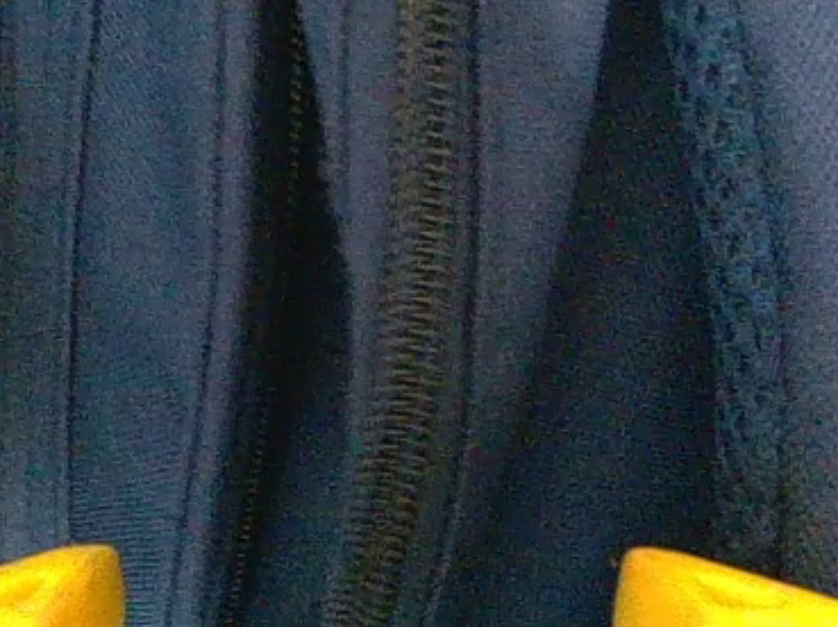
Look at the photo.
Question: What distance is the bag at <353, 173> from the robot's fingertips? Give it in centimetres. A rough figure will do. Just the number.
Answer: 4

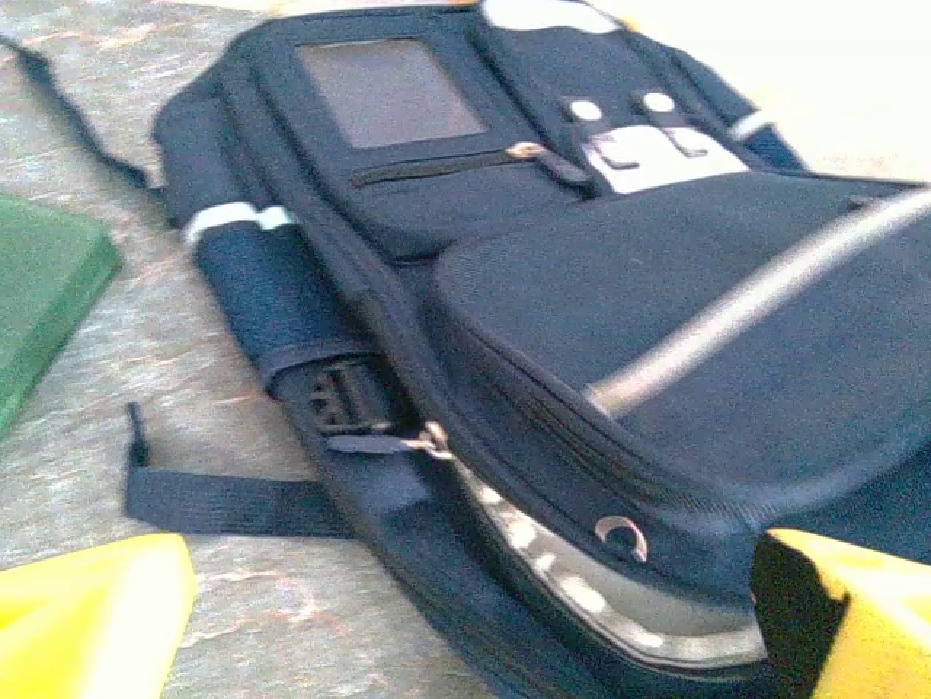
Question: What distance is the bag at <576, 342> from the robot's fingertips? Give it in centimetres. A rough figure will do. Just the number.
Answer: 12

